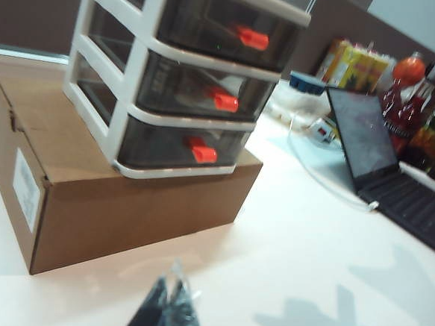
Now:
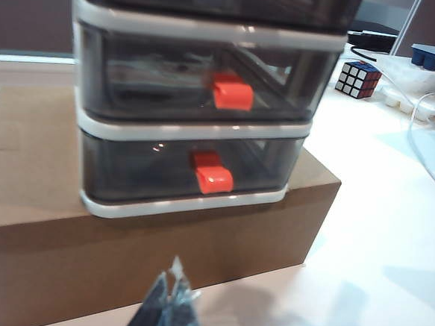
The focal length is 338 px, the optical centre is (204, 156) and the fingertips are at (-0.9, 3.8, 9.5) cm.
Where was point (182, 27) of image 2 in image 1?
[208, 61]
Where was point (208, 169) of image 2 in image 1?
[201, 148]
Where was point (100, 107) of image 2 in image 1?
[150, 104]
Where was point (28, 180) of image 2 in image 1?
[69, 151]
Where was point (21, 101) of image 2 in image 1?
[23, 91]
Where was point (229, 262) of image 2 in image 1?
[193, 217]
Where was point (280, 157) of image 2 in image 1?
[234, 144]
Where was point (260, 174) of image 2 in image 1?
[224, 154]
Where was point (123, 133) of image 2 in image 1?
[160, 121]
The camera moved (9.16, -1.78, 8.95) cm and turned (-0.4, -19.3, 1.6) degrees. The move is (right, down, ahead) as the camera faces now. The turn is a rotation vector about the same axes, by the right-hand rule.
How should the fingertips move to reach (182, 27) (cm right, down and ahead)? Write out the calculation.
Match in image 1: (208, 61)
Lens distortion: small
With the camera's turn undone = (208, 61) rotated by (0.4, 19.3, -1.6) degrees = (324, 51)
Parallax in x = 324 - 182 = 142 px
Pixels from centre = 324 - 204 = 120 px
Depth = (focal length × move right - pixels from centre × move ahead) / parallax = (338 × 9.16 - 120 × 8.95) / 142 = (3096.08 - 1074) / 142 = 2022.08 / 142 = 14.2 cm
Right of the camera = (x - centre x) × depth / focal length = (182 - 204) × 14.2 / 338 = -0.9 cm
Down from the camera = (y - centre y) × depth / focal length = (27 - 156) × 14.2 / 338 = -5.4 cm
Offset = (right, down, depth) - fingertips = (-0.9, -5.4, 14.2) - (-0.9, 3.8, 9.5) = (0.0, -9.2, 4.7) cm
Between the fingers? no
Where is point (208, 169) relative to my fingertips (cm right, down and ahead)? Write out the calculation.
Match in image 1: (201, 148)
Lens distortion: small
With the camera's turn undone = (201, 148) rotated by (0.4, 19.3, -1.6) degrees = (319, 144)
Parallax in x = 319 - 208 = 111 px
Pixels from centre = 319 - 204 = 115 px
Depth = (focal length × move right - pixels from centre × move ahead) / parallax = (338 × 9.16 - 115 × 8.95) / 111 = (3096.08 - 1029.25) / 111 = 2066.83 / 111 = 18.6 cm
Right of the camera = (x - centre x) × depth / focal length = (208 - 204) × 18.6 / 338 = 0.2 cm
Down from the camera = (y - centre y) × depth / focal length = (169 - 156) × 18.6 / 338 = 0.7 cm
Offset = (right, down, depth) - fingertips = (0.2, 0.7, 18.6) - (-0.9, 3.8, 9.5) = (1.1, -3.1, 9.1) cm
Between the fingers? no
